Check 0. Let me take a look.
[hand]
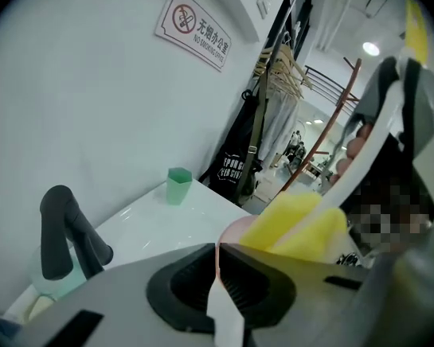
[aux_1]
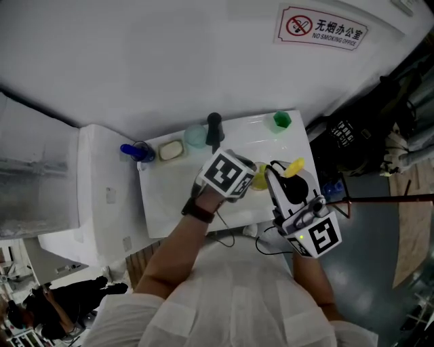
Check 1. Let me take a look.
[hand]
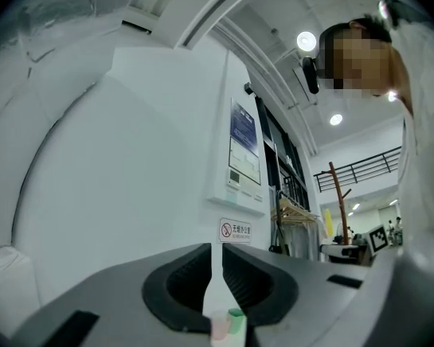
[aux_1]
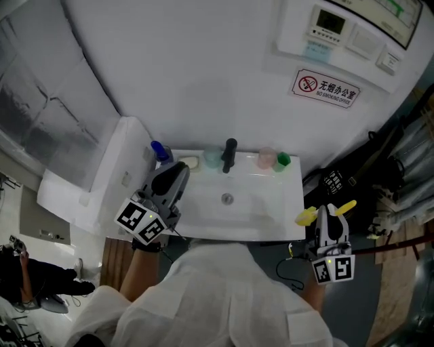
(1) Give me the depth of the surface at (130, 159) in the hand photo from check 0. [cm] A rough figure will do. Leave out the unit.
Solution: 24
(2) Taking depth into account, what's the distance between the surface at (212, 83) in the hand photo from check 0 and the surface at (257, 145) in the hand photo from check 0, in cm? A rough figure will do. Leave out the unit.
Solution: 31
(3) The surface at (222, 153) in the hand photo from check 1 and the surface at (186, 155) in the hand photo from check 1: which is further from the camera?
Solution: surface at (222, 153) in the hand photo from check 1
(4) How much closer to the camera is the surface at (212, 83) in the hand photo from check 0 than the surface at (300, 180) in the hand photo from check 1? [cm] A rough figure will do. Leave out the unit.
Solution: 249
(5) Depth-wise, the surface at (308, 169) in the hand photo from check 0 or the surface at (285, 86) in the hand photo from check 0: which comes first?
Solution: surface at (285, 86) in the hand photo from check 0
